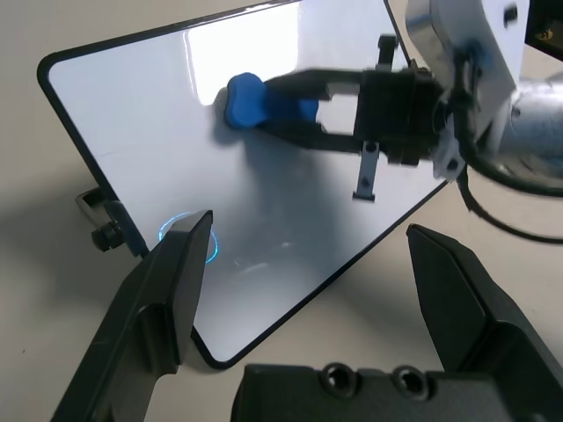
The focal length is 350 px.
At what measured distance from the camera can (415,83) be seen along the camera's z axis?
0.671 ft

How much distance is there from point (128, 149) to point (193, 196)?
5.0 centimetres

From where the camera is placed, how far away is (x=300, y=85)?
236 mm

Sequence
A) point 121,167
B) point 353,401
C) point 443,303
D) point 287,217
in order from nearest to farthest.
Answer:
point 353,401 → point 443,303 → point 121,167 → point 287,217

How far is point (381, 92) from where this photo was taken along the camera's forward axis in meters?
0.211

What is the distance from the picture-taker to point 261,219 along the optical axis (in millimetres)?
266

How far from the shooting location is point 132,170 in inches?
8.18

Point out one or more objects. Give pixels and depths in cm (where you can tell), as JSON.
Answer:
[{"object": "eraser", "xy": [250, 98], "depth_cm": 23.4}, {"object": "faint light-blue circle", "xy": [216, 247]}]

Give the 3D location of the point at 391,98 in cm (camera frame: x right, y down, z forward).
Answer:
(6.6, -6.9, 21.0)

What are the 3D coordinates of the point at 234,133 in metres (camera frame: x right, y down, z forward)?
(-0.033, -0.057, 0.245)

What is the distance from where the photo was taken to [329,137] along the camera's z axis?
0.799 ft

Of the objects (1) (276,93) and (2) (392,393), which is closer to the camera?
(2) (392,393)

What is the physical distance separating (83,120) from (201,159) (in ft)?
0.237

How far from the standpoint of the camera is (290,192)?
0.279 meters

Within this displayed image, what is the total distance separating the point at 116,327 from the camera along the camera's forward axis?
0.233 feet

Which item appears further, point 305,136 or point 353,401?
point 305,136

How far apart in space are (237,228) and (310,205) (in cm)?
7.1

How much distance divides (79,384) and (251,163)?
0.206 m
